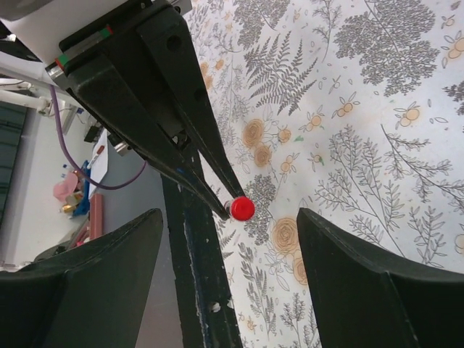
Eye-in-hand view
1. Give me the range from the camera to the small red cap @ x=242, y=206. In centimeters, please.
Roughly 12.0 centimeters from the viewpoint.
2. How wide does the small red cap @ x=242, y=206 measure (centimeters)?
The small red cap @ x=242, y=206: about 1.0 centimeters.
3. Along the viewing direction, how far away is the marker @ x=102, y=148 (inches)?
It's about 36.8 inches away.
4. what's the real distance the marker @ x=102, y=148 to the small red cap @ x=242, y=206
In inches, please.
Looks like 36.5 inches.
